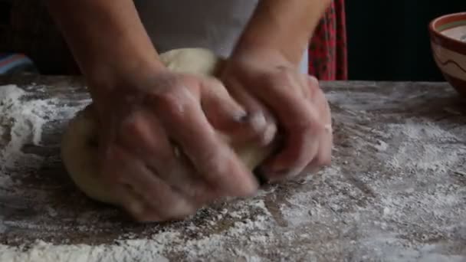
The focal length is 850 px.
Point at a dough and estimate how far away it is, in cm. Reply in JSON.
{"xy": [87, 131], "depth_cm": 85.8}
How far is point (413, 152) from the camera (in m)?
0.969
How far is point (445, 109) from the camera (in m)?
1.112
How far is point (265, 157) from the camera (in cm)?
85.4
